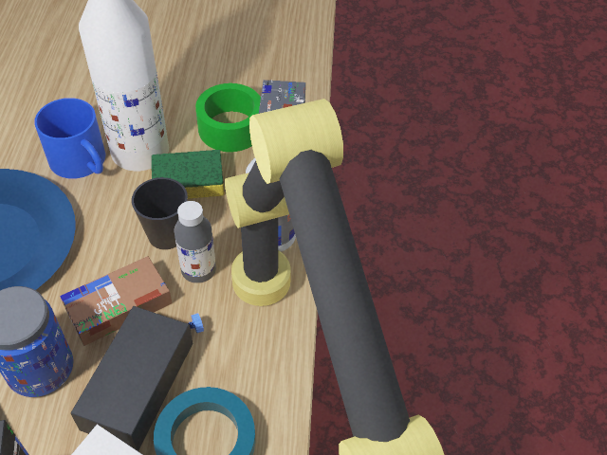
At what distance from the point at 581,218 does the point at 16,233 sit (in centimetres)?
148.8

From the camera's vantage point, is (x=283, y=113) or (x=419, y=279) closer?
(x=283, y=113)

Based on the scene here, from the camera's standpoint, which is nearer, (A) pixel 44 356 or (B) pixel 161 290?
(A) pixel 44 356

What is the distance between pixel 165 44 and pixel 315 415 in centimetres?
84.5

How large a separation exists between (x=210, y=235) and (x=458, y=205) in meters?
1.200

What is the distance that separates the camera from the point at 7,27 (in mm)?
1322

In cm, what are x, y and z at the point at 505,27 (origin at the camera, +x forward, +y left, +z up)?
(249.7, -67.0, 66.4)

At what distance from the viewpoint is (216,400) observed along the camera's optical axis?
0.877 metres

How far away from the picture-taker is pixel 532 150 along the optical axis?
2.153 meters

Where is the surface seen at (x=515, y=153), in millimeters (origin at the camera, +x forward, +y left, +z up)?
(2145, -602, 212)

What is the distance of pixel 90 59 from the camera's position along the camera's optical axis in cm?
97.2

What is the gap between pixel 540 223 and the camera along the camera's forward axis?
1990 mm

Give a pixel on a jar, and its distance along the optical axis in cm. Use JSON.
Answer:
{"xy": [31, 343], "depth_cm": 81.8}

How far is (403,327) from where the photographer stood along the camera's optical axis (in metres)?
1.785

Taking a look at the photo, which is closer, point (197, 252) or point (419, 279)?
point (197, 252)

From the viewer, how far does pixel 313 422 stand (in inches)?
64.34

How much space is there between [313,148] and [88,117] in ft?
1.982

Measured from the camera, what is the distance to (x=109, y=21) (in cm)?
92.8
